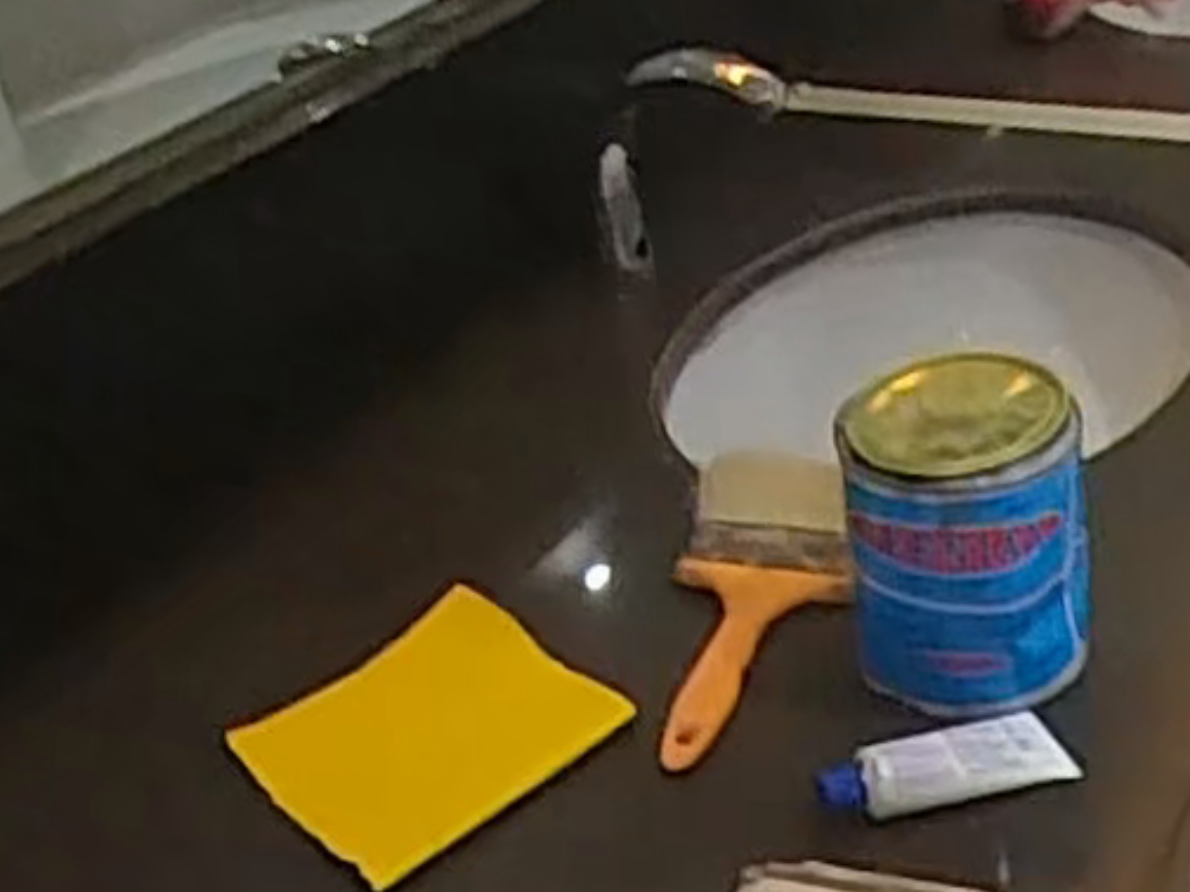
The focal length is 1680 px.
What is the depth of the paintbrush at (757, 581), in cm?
83.9
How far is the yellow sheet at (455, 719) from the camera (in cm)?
77.7
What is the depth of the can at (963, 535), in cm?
75.8
